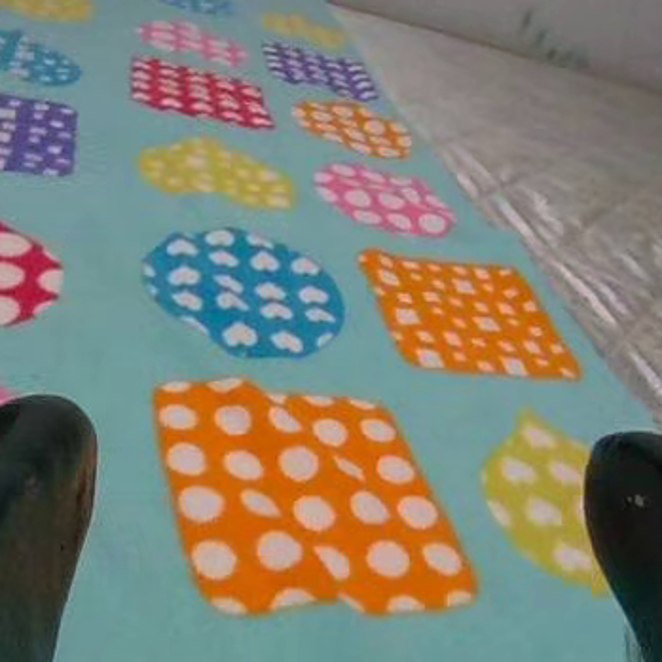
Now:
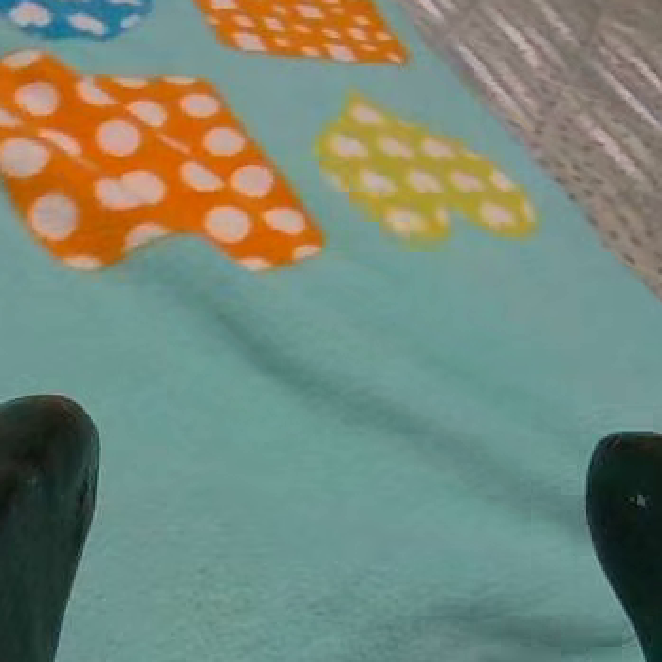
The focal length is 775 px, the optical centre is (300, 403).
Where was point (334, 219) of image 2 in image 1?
[493, 558]
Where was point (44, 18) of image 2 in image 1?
[251, 338]
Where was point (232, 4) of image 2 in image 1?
[416, 319]
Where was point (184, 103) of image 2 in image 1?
[364, 425]
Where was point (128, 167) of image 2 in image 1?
[303, 493]
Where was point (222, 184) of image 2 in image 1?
[388, 516]
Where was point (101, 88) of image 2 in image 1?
[290, 410]
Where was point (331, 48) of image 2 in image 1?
[505, 362]
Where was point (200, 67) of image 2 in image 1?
[380, 388]
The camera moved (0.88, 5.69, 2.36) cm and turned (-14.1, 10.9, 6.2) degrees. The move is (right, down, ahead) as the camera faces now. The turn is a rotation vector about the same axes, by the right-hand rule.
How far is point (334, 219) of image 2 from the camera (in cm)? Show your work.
Match in image 1: (493, 558)
Lens distortion: small
Without the rotation = (493, 558) rotated by (14.1, -10.9, -6.2) degrees = (344, 350)
Parallax in y = 350 - 219 = 131 px
Pixels from centre = 350 - 403 = -53 px
Depth = (focal length * move down - pixels from centre * move ahead) / parallax = (775 * 5.69 - (-53) * 2.36) / 131 = (4409.75 - (-125.08)) / 131 = 4534.83 / 131 = 34.6 cm
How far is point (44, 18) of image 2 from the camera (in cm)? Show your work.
Match in image 1: (251, 338)
Lens distortion: small
Without the rotation = (251, 338) rotated by (14.1, -10.9, -6.2) degrees = (74, 147)
Parallax in y = 147 - 18 = 129 px
Pixels from centre = 147 - 403 = -256 px
Depth = (focal length * move down - pixels from centre * move ahead) / parallax = (775 * 5.69 - (-256) * 2.36) / 129 = (4409.75 - (-604.16)) / 129 = 5013.91 / 129 = 38.9 cm
